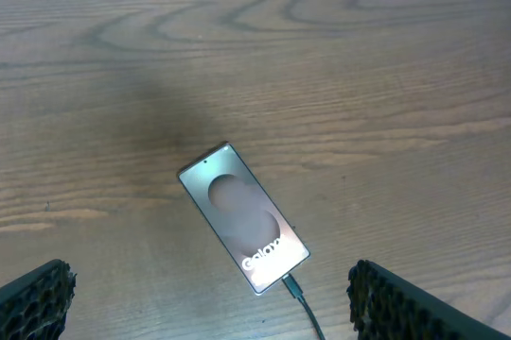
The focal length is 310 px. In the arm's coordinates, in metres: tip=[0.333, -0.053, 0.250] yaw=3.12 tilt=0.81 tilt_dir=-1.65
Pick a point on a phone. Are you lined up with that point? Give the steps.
Phone: pixel (264, 246)
Spot straight below the gripper: (196, 280)
Offset right in the picture ~ 0.074 m
Offset up in the picture ~ 0.038 m
Picture right, in the arm's axes = (cos(yaw), sin(yaw)) = (cos(3.12), sin(3.12)) = (-1.000, 0.022)
Picture up, in the arm's axes = (-sin(yaw), cos(yaw)) = (-0.022, -1.000)
Move = offset right * picture right + offset up * picture up = 0.074 * (-1.000, 0.022) + 0.038 * (-0.022, -1.000) = (-0.075, -0.036) m
Goal = tip + move = (0.333, -0.053) + (-0.075, -0.036) = (0.258, -0.089) m
Length of the move = sqrt((-0.075)**2 + (-0.036)**2) = 0.083 m
Lined up (within 0.02 m)? 0.083 >= 0.02, so no
